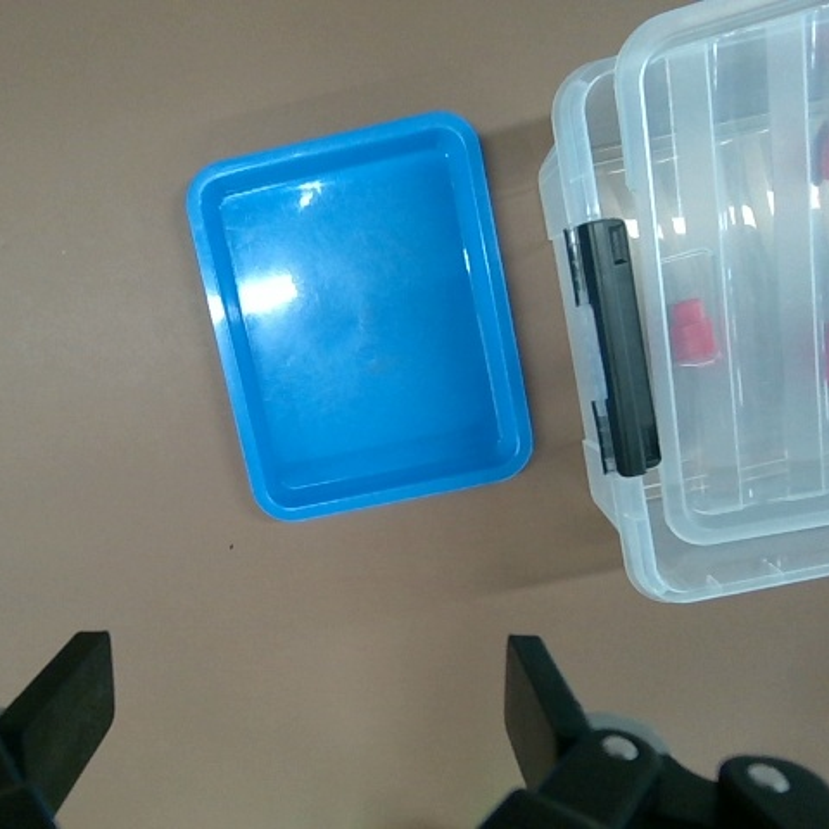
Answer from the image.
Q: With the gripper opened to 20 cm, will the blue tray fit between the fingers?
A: no
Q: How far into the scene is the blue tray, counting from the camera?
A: About 61.2 cm from the camera.
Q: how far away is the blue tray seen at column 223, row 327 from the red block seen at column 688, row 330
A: 42.8 cm
